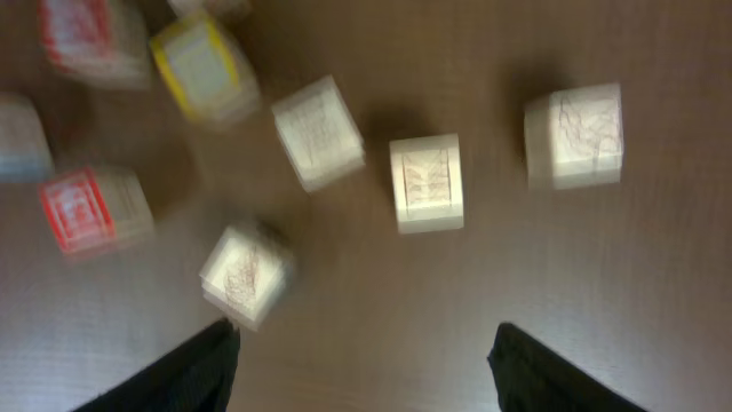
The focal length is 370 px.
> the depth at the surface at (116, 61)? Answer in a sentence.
The distance from the camera to the surface at (116, 61) is 17.9 cm.
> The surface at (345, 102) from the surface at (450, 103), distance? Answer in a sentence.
From the surface at (345, 102) to the surface at (450, 103) it is 5.3 cm.
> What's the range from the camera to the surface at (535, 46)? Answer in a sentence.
The surface at (535, 46) lies at roughly 18.4 cm from the camera.
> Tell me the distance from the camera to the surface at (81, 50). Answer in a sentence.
Relative to the camera, the surface at (81, 50) sits at a depth of 16.8 cm.
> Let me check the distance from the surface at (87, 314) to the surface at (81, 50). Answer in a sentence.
Measured point to point, the surface at (87, 314) and the surface at (81, 50) are 14.4 cm apart.
